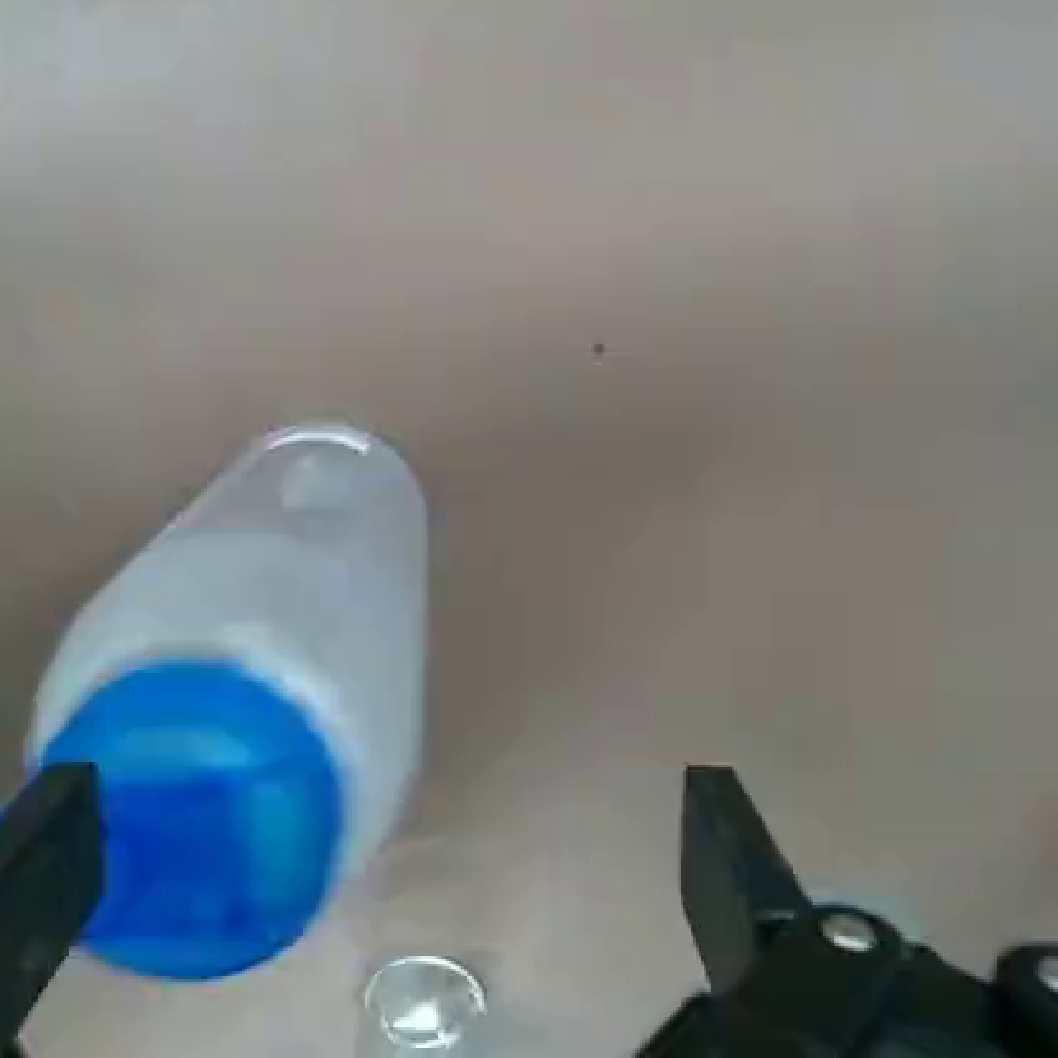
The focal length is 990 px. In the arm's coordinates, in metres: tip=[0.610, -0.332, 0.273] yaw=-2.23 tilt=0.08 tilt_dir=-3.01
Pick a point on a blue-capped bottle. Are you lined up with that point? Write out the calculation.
Blue-capped bottle: pixel (238, 681)
Going straight down, the gripper lands at: (405, 464)
Offset right in the image: about -0.030 m
Offset up in the image: about 0.002 m
Image right, in the arm's axes = (cos(yaw), sin(yaw)) = (cos(-2.23), sin(-2.23)) = (-0.612, -0.790)
Image up, in the arm's axes = (-sin(yaw), cos(yaw)) = (0.790, -0.612)
Move = offset right * image right + offset up * image up = -0.030 * (-0.612, -0.790) + 0.002 * (0.790, -0.612) = (0.020, 0.022) m
New position = tip + move = (0.610, -0.332) + (0.020, 0.022) = (0.630, -0.310) m
Length of the move = sqrt(0.020^2 + 0.022^2) = 0.030 m
Lined up (within 0.02 m)? 0.030 >= 0.02, so no
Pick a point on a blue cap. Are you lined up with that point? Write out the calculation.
Blue cap: pixel (223, 804)
Going straight down, the gripper lands at: (405, 464)
Offset right in the image: about -0.031 m
Offset up in the image: about -0.012 m
Image right, in the arm's axes = (cos(yaw), sin(yaw)) = (cos(-2.23), sin(-2.23)) = (-0.612, -0.790)
Image up, in the arm's axes = (-sin(yaw), cos(yaw)) = (0.790, -0.612)
Move = offset right * image right + offset up * image up = -0.031 * (-0.612, -0.790) + (-0.012) * (0.790, -0.612) = (0.009, 0.032) m
New position = tip + move = (0.610, -0.332) + (0.009, 0.032) = (0.619, -0.300) m
Length of the move = sqrt(0.009^2 + 0.032^2) = 0.033 m
Lined up (within 0.02 m)? 0.033 >= 0.02, so no
